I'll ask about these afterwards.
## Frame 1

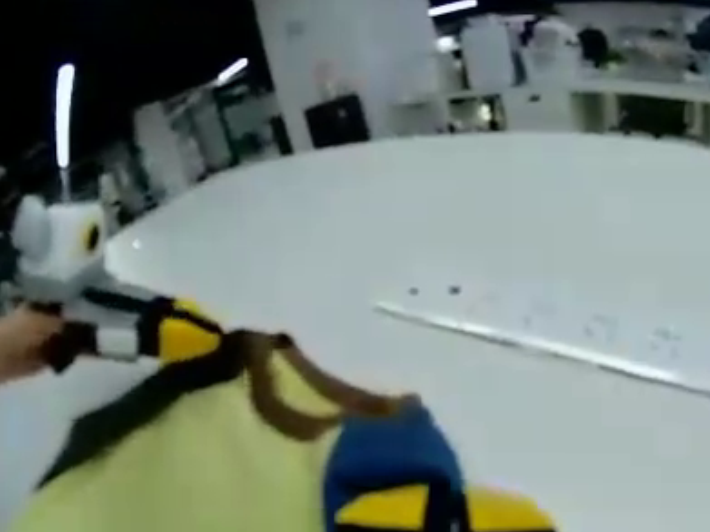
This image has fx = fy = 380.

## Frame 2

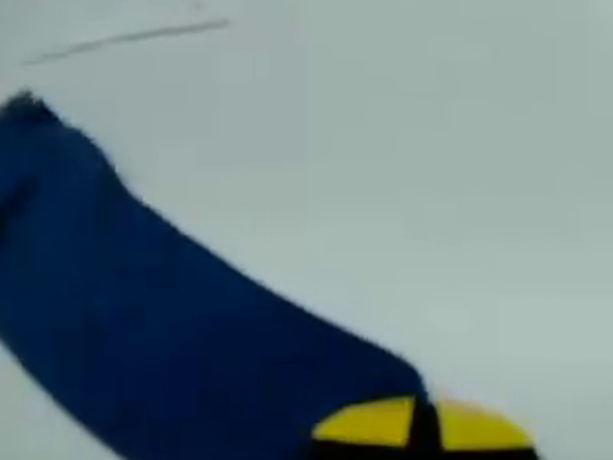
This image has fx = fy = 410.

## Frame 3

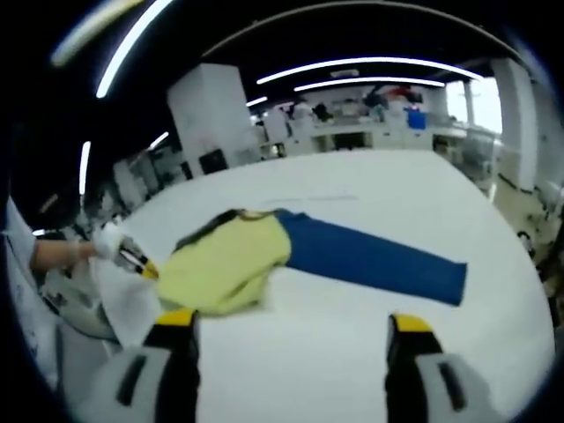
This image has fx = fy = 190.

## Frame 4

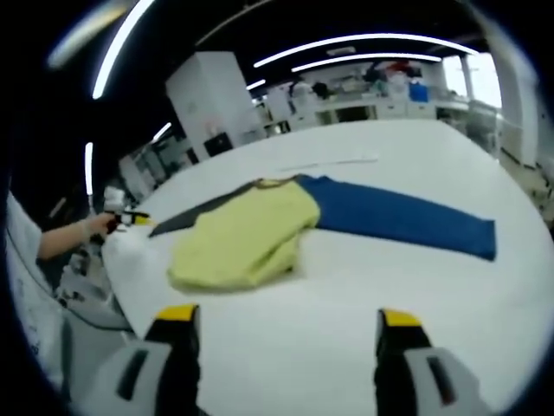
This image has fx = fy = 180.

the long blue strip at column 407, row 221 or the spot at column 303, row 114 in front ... The long blue strip at column 407, row 221
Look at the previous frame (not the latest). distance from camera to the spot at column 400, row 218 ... 349 mm
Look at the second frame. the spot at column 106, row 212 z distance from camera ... 210 mm
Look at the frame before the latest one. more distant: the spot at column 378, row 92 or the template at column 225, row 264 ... The spot at column 378, row 92
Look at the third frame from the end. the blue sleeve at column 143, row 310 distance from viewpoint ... 173 mm
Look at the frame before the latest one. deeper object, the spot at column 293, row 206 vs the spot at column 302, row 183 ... The spot at column 302, row 183
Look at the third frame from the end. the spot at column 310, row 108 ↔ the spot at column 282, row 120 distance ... 18 mm
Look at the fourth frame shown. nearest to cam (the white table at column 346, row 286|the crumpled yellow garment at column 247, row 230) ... The white table
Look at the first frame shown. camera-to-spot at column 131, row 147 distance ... 4670 mm
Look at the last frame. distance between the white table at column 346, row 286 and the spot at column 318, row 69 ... 5679 mm
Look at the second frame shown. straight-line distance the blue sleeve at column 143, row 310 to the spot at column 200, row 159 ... 95 mm
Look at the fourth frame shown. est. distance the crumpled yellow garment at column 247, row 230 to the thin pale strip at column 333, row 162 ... 300 mm
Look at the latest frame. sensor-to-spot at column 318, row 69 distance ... 3688 mm
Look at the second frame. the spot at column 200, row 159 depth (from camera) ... 231 mm
